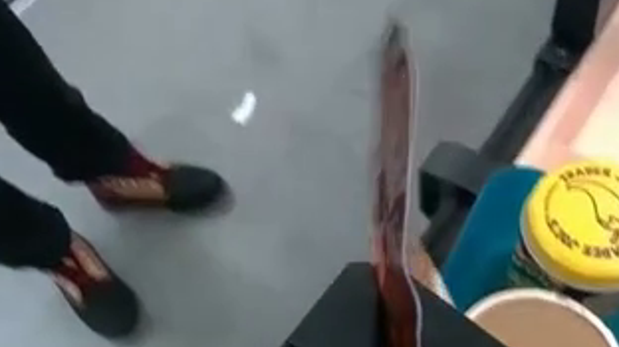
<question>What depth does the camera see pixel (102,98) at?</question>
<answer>In camera coordinates, pixel (102,98) has a depth of 1563 millimetres.</answer>
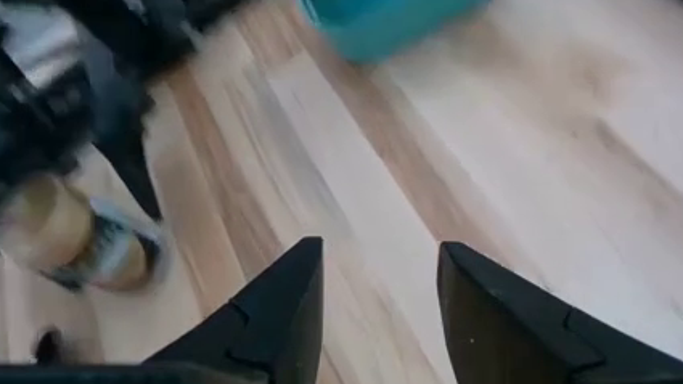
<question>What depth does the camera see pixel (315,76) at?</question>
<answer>In camera coordinates, pixel (315,76) has a depth of 442 millimetres.</answer>
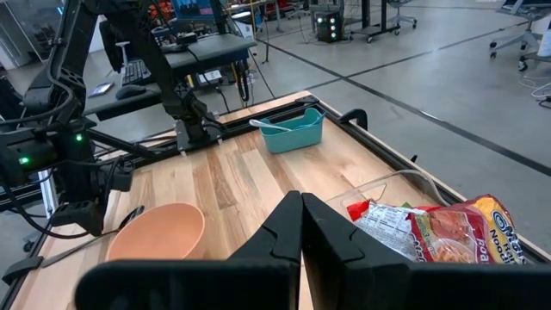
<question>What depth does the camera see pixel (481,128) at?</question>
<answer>In camera coordinates, pixel (481,128) has a depth of 2117 millimetres.</answer>
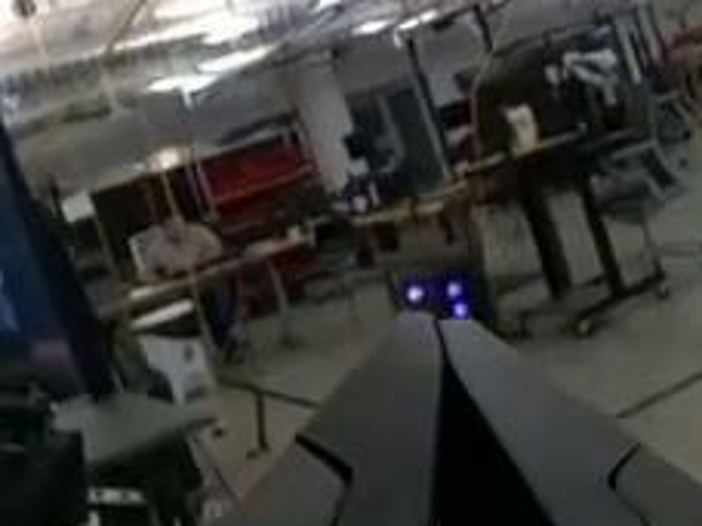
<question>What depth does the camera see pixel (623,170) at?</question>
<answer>In camera coordinates, pixel (623,170) has a depth of 5776 millimetres.</answer>
